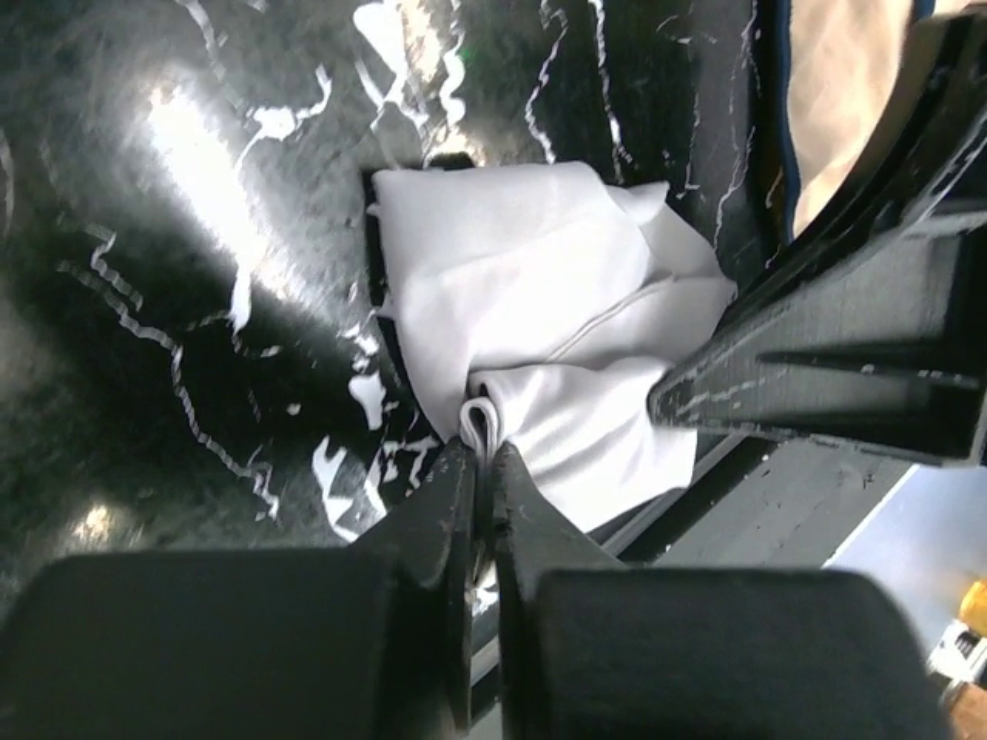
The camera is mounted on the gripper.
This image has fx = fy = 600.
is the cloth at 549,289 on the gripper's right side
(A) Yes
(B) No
(A) Yes

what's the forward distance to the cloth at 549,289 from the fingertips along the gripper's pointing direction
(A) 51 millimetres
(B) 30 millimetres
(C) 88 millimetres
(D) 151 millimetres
(B) 30 millimetres

